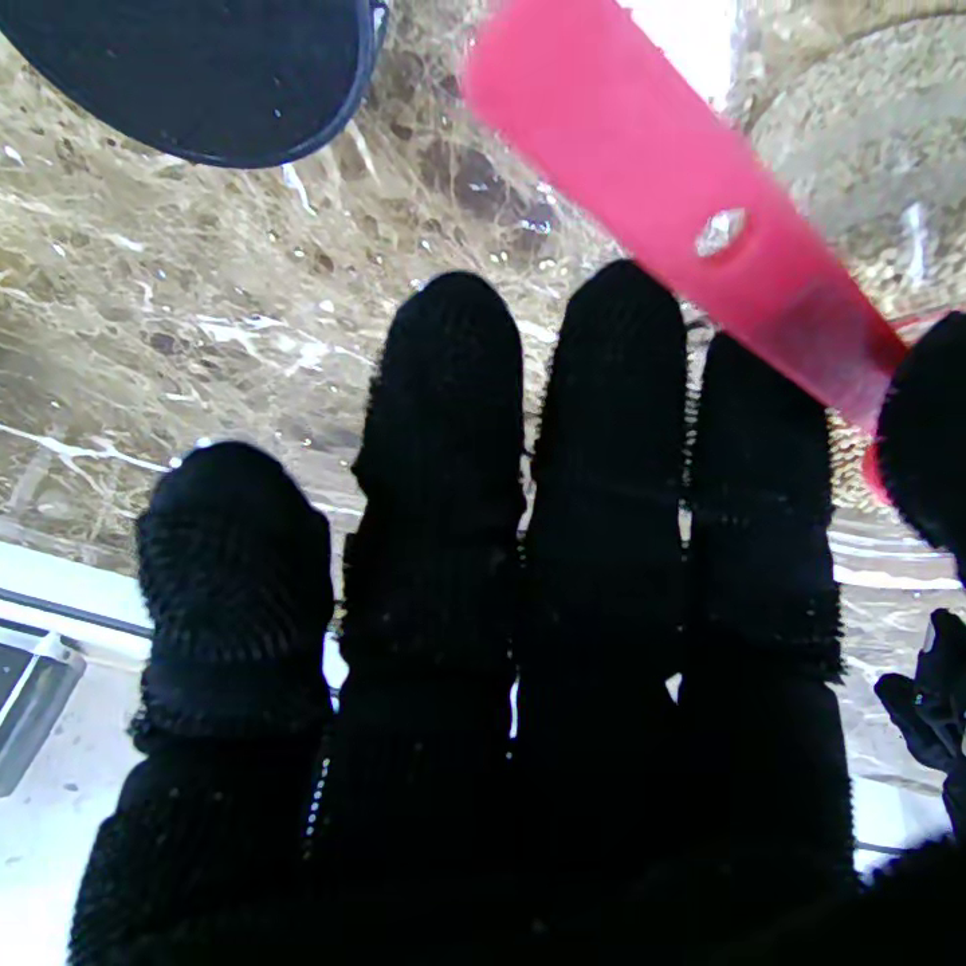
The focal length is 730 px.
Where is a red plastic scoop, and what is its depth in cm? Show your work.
Pixel: (682, 213)
Endpoints: (642, 265), (749, 146)
Size in pixels = sqrt((749 - 642)^2 + (265 - 146)^2) = 160 px
Real size: about 1.6 cm
Depth = focal length * real size / size in pixels = 730 * 1.6 / 160 = 7.3 cm
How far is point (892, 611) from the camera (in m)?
0.392
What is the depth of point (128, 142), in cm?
19.3
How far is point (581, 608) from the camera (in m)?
0.088
